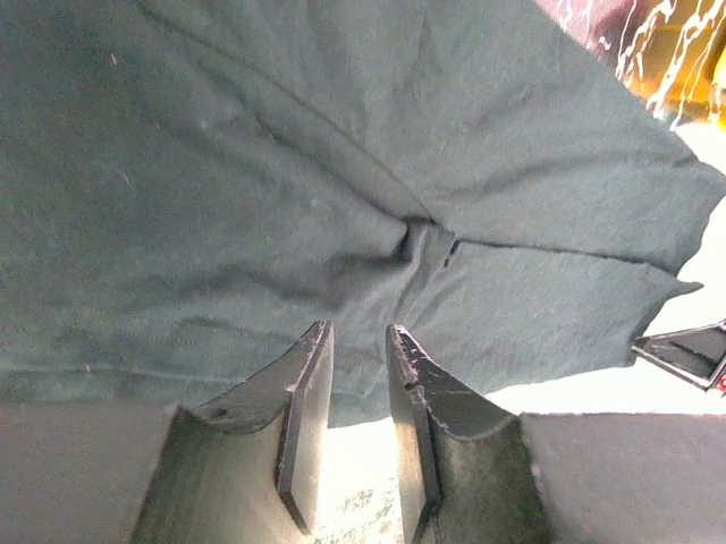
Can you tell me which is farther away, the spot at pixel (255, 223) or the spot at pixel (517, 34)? the spot at pixel (517, 34)
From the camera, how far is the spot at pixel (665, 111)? ~348 mm
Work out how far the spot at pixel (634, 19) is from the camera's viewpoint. ~278 mm
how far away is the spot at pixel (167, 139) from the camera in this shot ~141 mm
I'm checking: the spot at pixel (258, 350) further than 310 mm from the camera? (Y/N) N
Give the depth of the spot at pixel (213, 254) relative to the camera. ~167 mm
